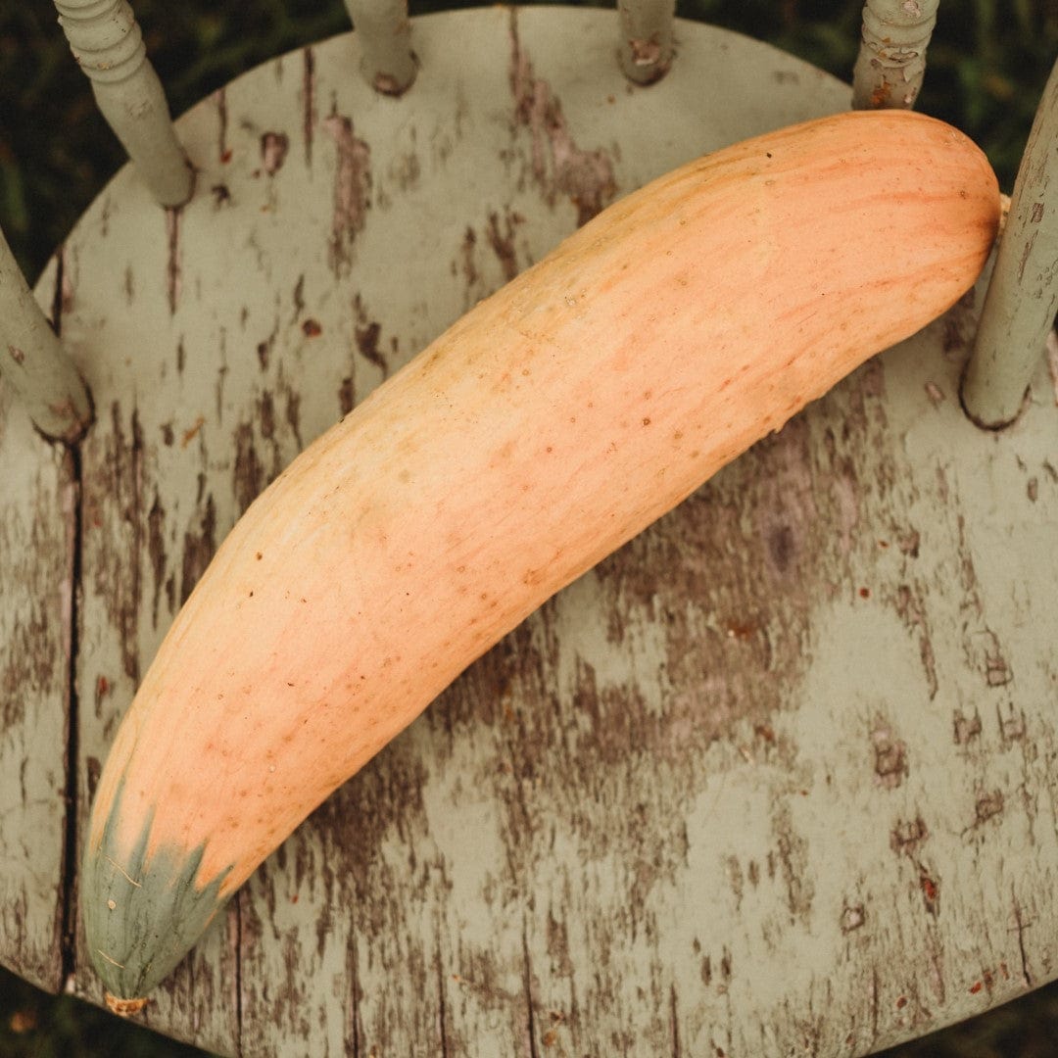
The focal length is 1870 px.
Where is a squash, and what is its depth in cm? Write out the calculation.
Position in the image: (505, 486)
Opposite edges: (80, 886), (943, 123)
Span in pixels = √((943 − 80)² + (886 − 123)²) = 1152 px
True span ≈ 42.0 cm
Distance from the camera = focal length × true span / span in pixels = 1870 × 42.0 / 1152 = 68.2 cm
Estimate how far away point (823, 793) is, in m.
0.722
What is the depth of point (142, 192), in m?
0.806
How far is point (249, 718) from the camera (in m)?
0.677
